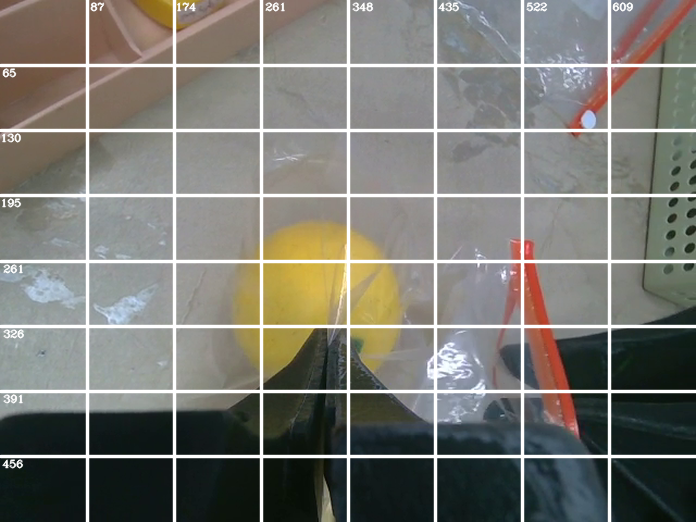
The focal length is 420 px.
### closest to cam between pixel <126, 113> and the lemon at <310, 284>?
the lemon at <310, 284>

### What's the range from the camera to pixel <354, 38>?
294mm

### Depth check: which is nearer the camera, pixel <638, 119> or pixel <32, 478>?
pixel <32, 478>

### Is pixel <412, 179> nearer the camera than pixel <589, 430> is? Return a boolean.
false

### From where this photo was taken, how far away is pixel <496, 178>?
318mm

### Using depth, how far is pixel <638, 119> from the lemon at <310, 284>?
380mm

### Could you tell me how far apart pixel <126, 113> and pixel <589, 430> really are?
269mm

